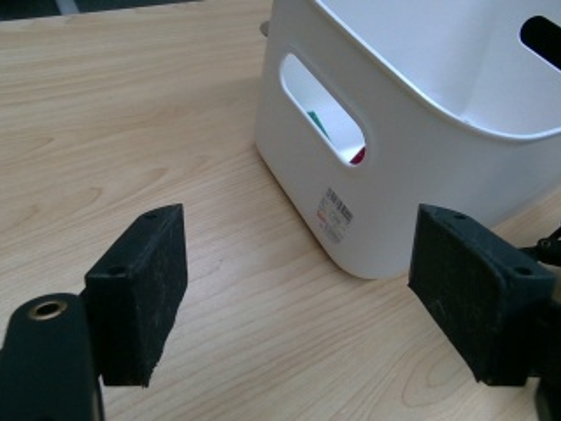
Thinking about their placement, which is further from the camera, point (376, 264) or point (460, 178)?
point (376, 264)

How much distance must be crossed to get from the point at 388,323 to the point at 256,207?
123 millimetres

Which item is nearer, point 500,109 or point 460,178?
point 460,178

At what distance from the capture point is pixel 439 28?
35.7 cm

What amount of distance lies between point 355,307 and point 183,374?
11.8 centimetres

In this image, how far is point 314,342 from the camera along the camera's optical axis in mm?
238

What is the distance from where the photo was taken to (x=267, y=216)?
28.8cm

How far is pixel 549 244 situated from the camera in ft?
0.88

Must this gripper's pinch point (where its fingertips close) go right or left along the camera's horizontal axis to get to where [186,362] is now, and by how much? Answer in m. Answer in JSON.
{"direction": "left", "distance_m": 0.058}

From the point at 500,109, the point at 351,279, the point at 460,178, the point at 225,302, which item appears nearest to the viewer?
the point at 460,178

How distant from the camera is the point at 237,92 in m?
0.37

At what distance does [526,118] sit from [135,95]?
358 millimetres

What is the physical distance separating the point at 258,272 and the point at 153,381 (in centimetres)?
9.2

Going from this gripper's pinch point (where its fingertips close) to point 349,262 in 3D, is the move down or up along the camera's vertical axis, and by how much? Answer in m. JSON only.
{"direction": "down", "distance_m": 0.026}

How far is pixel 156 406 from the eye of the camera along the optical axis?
0.20 meters

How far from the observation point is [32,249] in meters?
0.23

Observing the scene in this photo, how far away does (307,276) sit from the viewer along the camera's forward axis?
0.27 metres

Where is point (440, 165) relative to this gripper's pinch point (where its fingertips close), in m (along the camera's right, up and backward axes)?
(0.064, 0.027, -0.052)

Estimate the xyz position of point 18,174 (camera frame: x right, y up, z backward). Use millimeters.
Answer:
(-189, 26, -263)

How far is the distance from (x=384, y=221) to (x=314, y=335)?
8.7 cm

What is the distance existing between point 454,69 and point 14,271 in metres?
0.42

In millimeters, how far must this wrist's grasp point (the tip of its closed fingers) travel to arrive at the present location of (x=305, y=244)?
168

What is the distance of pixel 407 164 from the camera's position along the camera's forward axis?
0.18 m

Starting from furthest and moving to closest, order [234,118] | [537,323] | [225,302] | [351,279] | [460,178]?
[234,118] → [351,279] → [225,302] → [460,178] → [537,323]

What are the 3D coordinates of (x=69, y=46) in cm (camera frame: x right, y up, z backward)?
(-20.5, 15.9, -35.8)

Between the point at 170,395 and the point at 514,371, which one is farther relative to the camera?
the point at 170,395

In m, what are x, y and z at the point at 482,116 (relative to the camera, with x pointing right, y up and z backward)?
(0.204, 0.095, -0.392)
